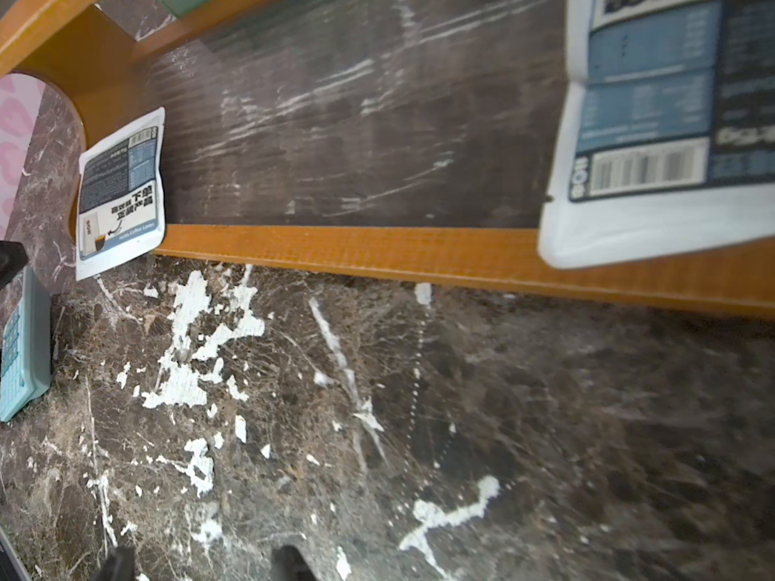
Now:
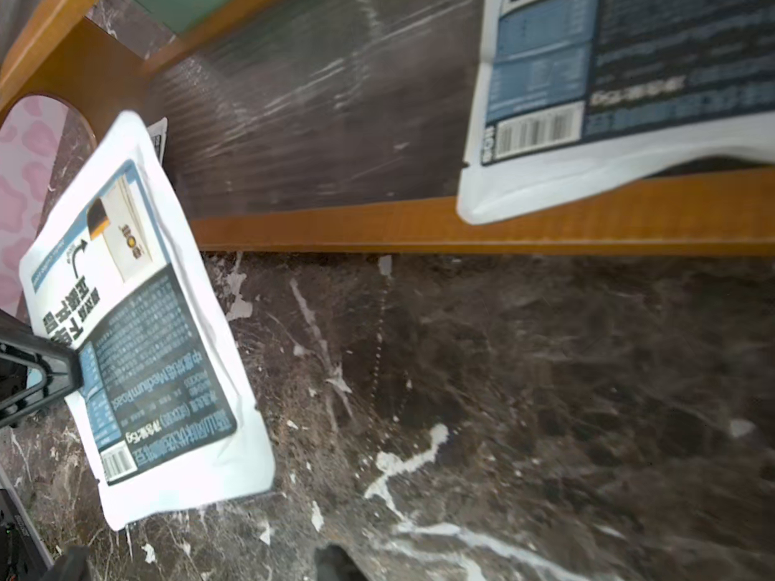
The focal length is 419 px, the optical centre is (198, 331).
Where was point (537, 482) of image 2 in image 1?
[607, 551]
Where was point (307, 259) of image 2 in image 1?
[330, 278]
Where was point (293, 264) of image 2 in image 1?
[313, 282]
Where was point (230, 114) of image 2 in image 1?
[237, 111]
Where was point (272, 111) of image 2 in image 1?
[287, 111]
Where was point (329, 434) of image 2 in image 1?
[357, 475]
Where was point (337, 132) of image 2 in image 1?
[366, 141]
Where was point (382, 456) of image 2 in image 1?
[420, 505]
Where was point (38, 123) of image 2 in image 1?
[11, 100]
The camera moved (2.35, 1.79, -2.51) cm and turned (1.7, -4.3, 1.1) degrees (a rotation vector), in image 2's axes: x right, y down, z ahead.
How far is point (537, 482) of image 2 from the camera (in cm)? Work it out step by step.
In image 1: (607, 551)
Lens distortion: small, but non-square pixels can throw off triangulation
Depth by eye ≈ 14.9 cm
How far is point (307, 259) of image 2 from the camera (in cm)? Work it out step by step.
In image 1: (330, 278)
Lens distortion: small
With the camera's turn undone = (330, 278) rotated by (-1.7, 4.3, -1.1) degrees = (364, 286)
Parallax in x = 364 - 307 = 57 px
Pixels from centre = 364 - 198 = 166 px
Depth = (focal length * move right - pixels from centre * move ahead) / parallax = (419 * 2.35 - 166 * (-2.51)) / 57 = (984.65 - (-416.66)) / 57 = 1401.31 / 57 = 24.6 cm
